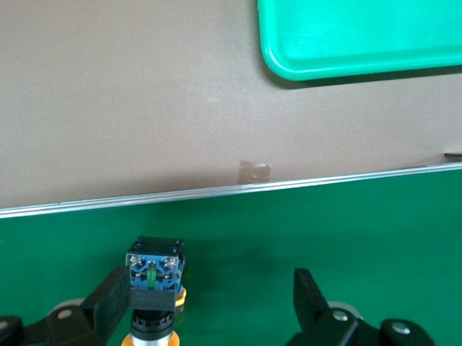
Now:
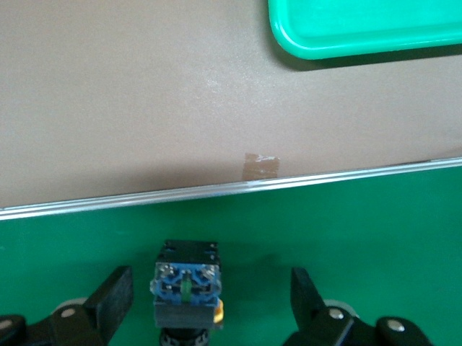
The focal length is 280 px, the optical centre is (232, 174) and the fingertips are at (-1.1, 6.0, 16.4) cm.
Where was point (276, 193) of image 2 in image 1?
[264, 195]
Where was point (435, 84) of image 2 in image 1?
[408, 102]
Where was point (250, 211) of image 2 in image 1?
[242, 210]
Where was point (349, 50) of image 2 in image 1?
[330, 72]
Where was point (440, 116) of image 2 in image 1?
[413, 129]
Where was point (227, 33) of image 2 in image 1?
[224, 56]
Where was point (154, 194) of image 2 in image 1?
[154, 195]
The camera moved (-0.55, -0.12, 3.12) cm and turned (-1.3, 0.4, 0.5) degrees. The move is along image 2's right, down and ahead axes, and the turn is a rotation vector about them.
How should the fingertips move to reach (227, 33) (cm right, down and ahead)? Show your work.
Same point in image 1: (224, 56)
Lens distortion: small, but the parallax is too slight for a reliable depth
Depth by eye ≈ 21.8 cm
Right of the camera ≈ -0.5 cm
Down from the camera ≈ -11.1 cm
From the fingertips = (right, down, depth) - fingertips = (-0.5, -11.1, 21.8) - (-1.1, 6.0, 16.4) = (0.6, -17.1, 5.4) cm
Between the fingers? no
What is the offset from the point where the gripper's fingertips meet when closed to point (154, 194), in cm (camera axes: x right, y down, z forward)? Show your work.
Same point in image 1: (154, 195)
Lens distortion: small
With the camera's turn undone = (154, 195) rotated by (1.3, -0.4, -0.5) degrees = (152, 189)
Shift in y = 189 - 194 = -5 px, too small to triangulate
Depth by eye ≈ 17.7 cm
Right of the camera = (x - centre x) · depth / focal length = (154 - 232) · 17.7 / 280 = -4.9 cm
Down from the camera = (y - centre y) · depth / focal length = (194 - 174) · 17.7 / 280 = 1.3 cm
From the fingertips = (right, down, depth) - fingertips = (-4.9, 1.3, 17.7) - (-1.1, 6.0, 16.4) = (-3.8, -4.7, 1.3) cm
Between the fingers? no
